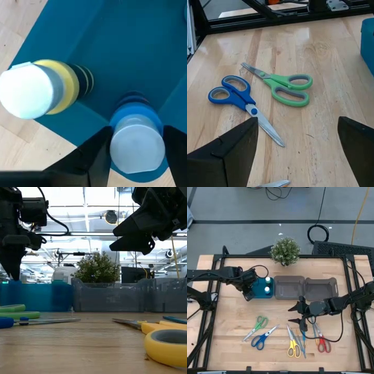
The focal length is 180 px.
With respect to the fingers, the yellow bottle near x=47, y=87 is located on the left.
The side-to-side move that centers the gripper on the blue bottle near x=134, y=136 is 3 mm to the left.
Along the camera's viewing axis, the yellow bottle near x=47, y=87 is 82 mm out.
